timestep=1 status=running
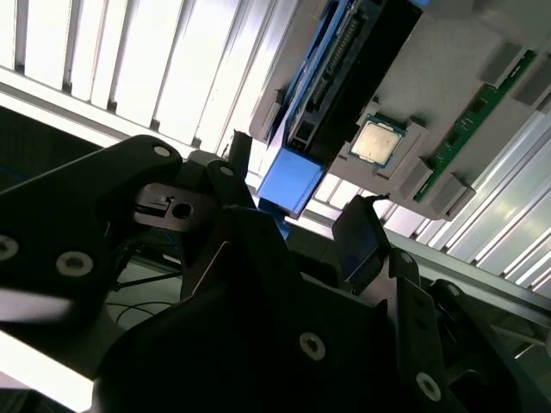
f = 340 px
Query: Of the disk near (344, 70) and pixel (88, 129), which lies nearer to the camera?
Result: In the comparison between the disk near (344, 70) and pixel (88, 129), the closer to the camera is the disk near (344, 70).
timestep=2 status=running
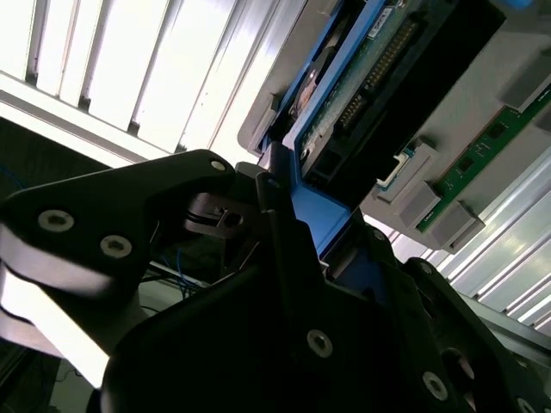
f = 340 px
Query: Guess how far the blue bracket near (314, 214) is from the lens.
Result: Along the camera's viewing axis, the blue bracket near (314, 214) is 4.9 in out.
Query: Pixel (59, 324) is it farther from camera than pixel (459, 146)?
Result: no
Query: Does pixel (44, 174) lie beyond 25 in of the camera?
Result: yes
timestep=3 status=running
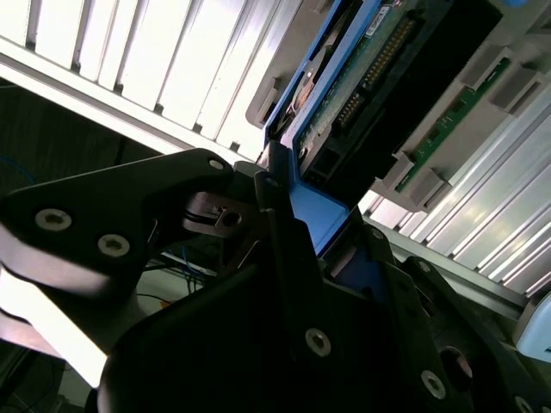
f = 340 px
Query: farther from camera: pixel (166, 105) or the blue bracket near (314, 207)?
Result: Ranking pixel (166, 105) and the blue bracket near (314, 207) by depth, the farther comes out as pixel (166, 105).
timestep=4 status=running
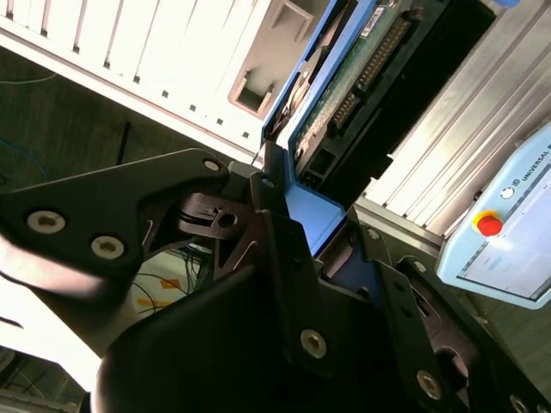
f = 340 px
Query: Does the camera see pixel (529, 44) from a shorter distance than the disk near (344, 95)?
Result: no
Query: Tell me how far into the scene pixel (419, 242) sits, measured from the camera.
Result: Looking through the camera, pixel (419, 242) is about 22.0 in away.
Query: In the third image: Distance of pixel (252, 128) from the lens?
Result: Pixel (252, 128) has a depth from the camera of 12.9 in.
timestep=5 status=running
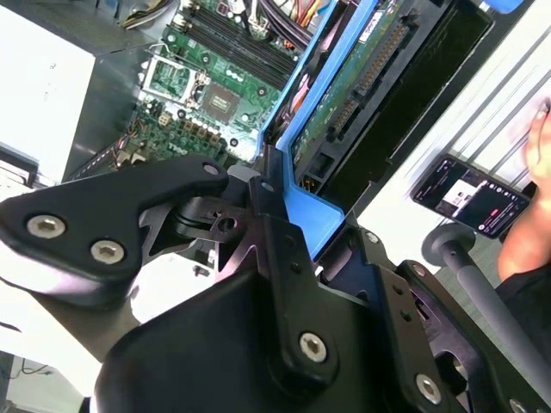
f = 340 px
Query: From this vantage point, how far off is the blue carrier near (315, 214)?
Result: The distance from the camera to the blue carrier near (315, 214) is 5.1 in.
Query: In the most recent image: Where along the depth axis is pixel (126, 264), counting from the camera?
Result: The range from the camera to pixel (126, 264) is 2.6 in.
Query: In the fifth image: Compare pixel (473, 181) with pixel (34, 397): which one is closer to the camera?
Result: Of pixel (473, 181) and pixel (34, 397), the lower depth value goes to pixel (473, 181).
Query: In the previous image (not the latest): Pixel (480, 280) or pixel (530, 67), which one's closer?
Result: In the depth comparison of pixel (530, 67) and pixel (480, 280), the closer one is pixel (530, 67).
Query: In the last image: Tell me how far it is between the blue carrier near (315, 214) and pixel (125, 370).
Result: The direct distance between the blue carrier near (315, 214) and pixel (125, 370) works out to 3.5 in.
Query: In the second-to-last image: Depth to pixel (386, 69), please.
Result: Pixel (386, 69) sits 4.5 in from the camera.
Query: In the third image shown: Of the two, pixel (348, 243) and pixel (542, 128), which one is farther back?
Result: Of pixel (348, 243) and pixel (542, 128), the more distant from the viewpoint is pixel (542, 128).
